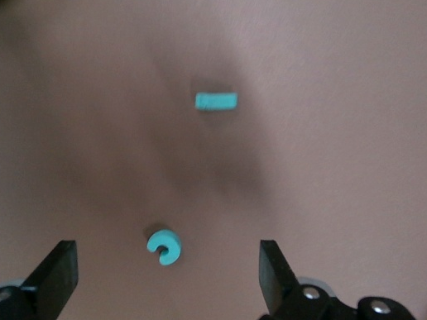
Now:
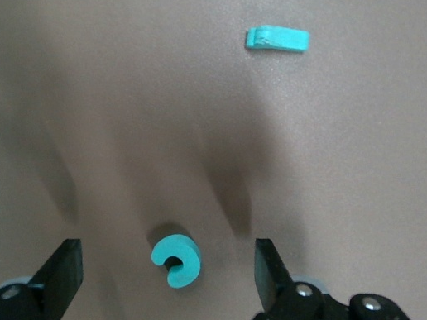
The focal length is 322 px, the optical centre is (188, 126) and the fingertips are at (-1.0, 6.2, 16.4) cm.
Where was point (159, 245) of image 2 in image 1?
[152, 238]
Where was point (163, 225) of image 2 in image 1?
[153, 225]
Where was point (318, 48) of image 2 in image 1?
[244, 103]
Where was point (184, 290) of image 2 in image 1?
[171, 266]
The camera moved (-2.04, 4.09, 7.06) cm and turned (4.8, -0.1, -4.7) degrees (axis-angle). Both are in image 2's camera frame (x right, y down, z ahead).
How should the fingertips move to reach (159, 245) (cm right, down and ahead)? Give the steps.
Same point in image 1: (152, 238)
Lens distortion: small
Without the rotation = (152, 238) rotated by (-4.8, 0.1, 4.7) degrees = (141, 266)
Parallax in y = 266 - 245 = 21 px
Pixels from centre = 266 - 126 = 140 px
Depth = (focal length × move down - pixels from centre × move ahead) / parallax = (322 × 4.09 - 140 × 7.06) / 21 = (1316.98 - 988.4) / 21 = 328.58 / 21 = 15.6 cm
Right of the camera = (x - centre x) × depth / focal length = (159 - 188) × 15.6 / 322 = -1.4 cm
Down from the camera = (y - centre y) × depth / focal length = (245 - 126) × 15.6 / 322 = 5.8 cm
From the fingertips = (right, down, depth) - fingertips = (-1.4, 5.8, 15.6) - (-1.0, 6.2, 16.4) = (-0.4, -0.4, -0.8) cm
Between the fingers? yes
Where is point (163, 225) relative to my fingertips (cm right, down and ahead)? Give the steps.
Same point in image 1: (153, 225)
Lens distortion: small
Without the rotation = (153, 225) rotated by (-4.8, 0.1, 4.7) degrees = (143, 252)
Parallax in y = 252 - 225 = 27 px
Pixels from centre = 252 - 126 = 126 px
Depth = (focal length × move down - pixels from centre × move ahead) / parallax = (322 × 4.09 - 126 × 7.06) / 27 = (1316.98 - 889.56) / 27 = 427.42 / 27 = 15.8 cm
Right of the camera = (x - centre x) × depth / focal length = (163 - 188) × 15.8 / 322 = -1.2 cm
Down from the camera = (y - centre y) × depth / focal length = (225 - 126) × 15.8 / 322 = 4.9 cm
From the fingertips = (right, down, depth) - fingertips = (-1.2, 4.9, 15.8) - (-1.0, 6.2, 16.4) = (-0.2, -1.3, -0.6) cm
Between the fingers? maybe
